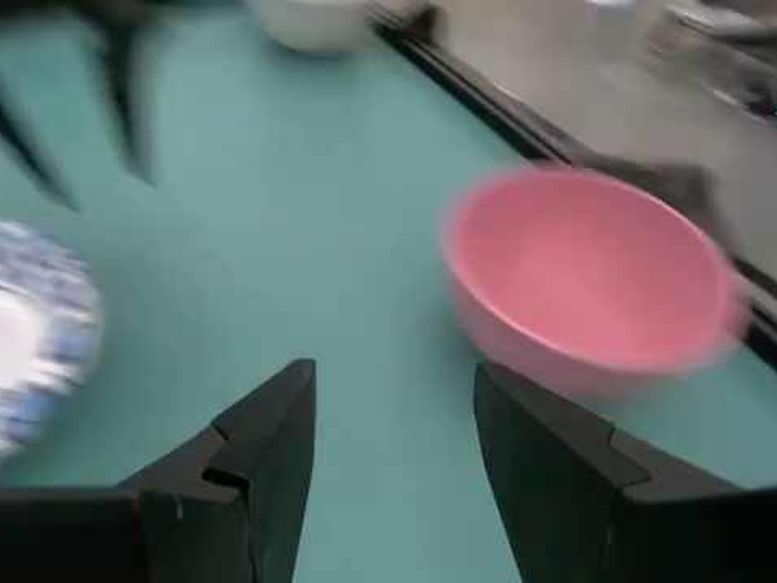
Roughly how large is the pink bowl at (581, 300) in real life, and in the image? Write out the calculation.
True span ~ 14.4 cm
Edges: (456, 308), (716, 245)
Span in the image = sqrt((716 - 456)**2 + (308 - 245)**2) = 268 px
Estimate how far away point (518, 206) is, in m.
0.343
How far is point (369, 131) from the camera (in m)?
0.480
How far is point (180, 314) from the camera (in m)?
0.323
